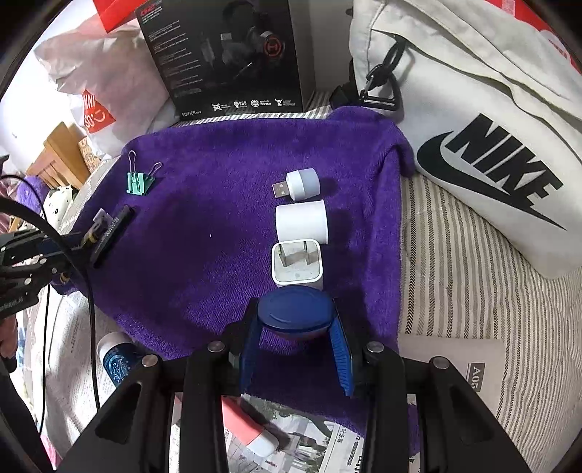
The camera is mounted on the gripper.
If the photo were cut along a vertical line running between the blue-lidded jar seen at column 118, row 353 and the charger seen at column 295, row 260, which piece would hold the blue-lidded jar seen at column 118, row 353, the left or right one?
left
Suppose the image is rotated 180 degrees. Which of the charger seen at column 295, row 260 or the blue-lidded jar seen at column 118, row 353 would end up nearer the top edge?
the blue-lidded jar
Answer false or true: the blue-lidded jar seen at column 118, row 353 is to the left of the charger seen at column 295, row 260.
true
